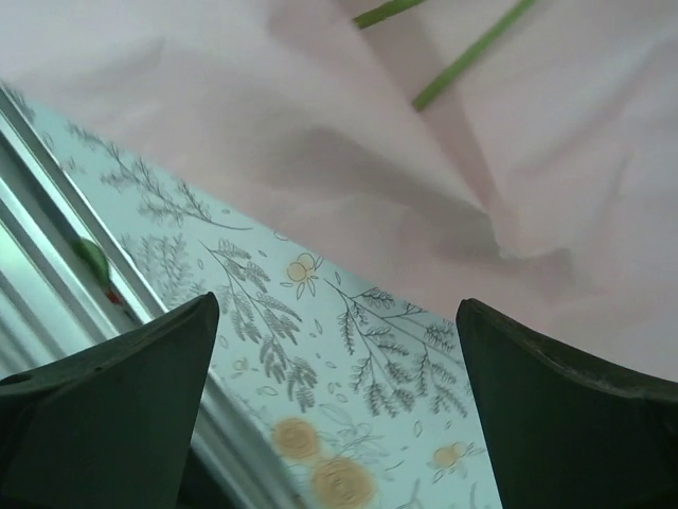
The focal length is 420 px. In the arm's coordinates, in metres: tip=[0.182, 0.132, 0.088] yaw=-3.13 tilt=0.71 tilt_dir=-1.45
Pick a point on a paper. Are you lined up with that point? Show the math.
Paper: pixel (523, 196)
Going straight down, the gripper lands at: (352, 265)
Gap right in the image ≈ 0.086 m
Gap up in the image ≈ 0.037 m
Image right, in the arm's axes = (cos(yaw), sin(yaw)) = (cos(-3.13), sin(-3.13)) = (-1.000, -0.012)
Image up, in the arm's axes = (-sin(yaw), cos(yaw)) = (0.012, -1.000)
Move = gap right × image right + gap up × image up = 0.086 × (-1.000, -0.012) + 0.037 × (0.012, -1.000) = (-0.086, -0.038) m
Target = tip + move = (0.182, 0.132) + (-0.086, -0.038) = (0.096, 0.094) m
Distance to move = √((-0.086)² + (-0.038)²) = 0.094 m
Lined up (within 0.02 m)? 0.094 ≥ 0.02, so no
